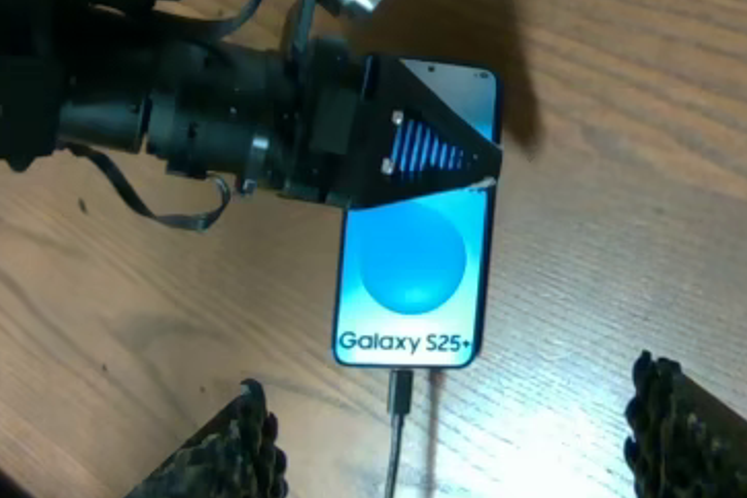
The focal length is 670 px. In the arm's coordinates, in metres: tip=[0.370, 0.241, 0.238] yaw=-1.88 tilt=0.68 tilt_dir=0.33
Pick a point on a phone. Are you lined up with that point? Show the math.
Phone: at (412, 260)
Spot straight below the gripper: (657, 314)
Offset right in the picture ≈ -0.108 m
Offset up in the picture ≈ 0.025 m
Picture right, in the arm's axes = (cos(yaw), sin(yaw)) = (cos(-1.88), sin(-1.88)) = (-0.304, -0.953)
Picture up, in the arm's axes = (-sin(yaw), cos(yaw)) = (0.953, -0.304)
Move = offset right × picture right + offset up × picture up = -0.108 × (-0.304, -0.953) + 0.025 × (0.953, -0.304) = (0.057, 0.095) m
Target = tip + move = (0.370, 0.241) + (0.057, 0.095) = (0.427, 0.336) m
Distance to move = √(0.057² + 0.095²) = 0.111 m
Lined up (within 0.02 m)? 0.111 ≥ 0.02, so no
